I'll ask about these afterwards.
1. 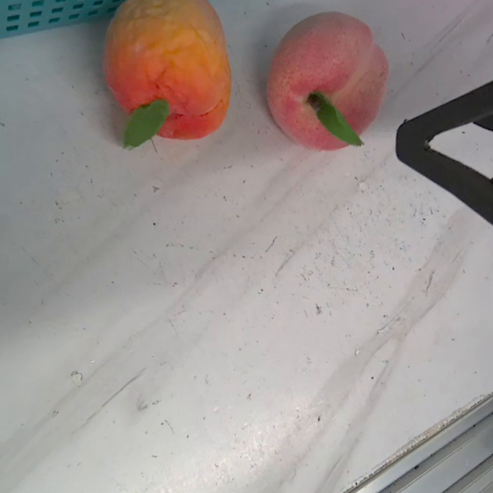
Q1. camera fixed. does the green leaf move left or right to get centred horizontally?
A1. right

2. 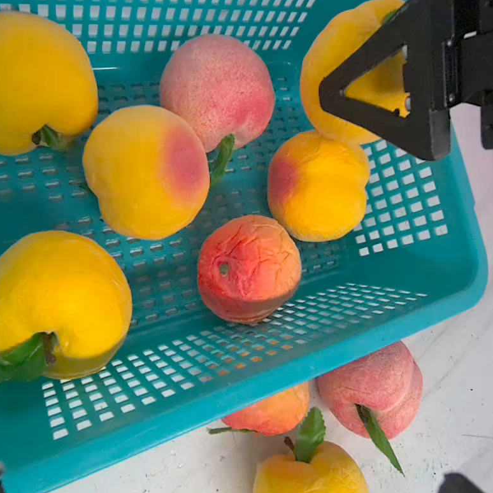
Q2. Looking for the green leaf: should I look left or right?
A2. right

